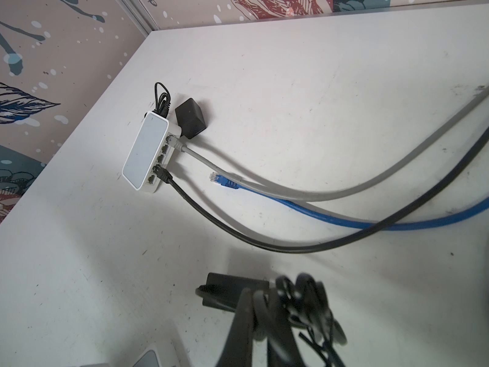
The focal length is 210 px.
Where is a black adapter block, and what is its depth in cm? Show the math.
Pixel: (189, 112)
Opposite edges: (185, 101), (195, 135)
Span in pixels = sqrt((195 - 185)^2 + (135 - 101)^2) = 35 px
Real span ≈ 5.4 cm
Distance from the camera = focal length * real span / span in pixels = 210 * 5.4 / 35 = 32.4 cm
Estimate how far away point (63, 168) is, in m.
0.448
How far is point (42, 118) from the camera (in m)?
0.506
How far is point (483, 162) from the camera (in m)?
0.174
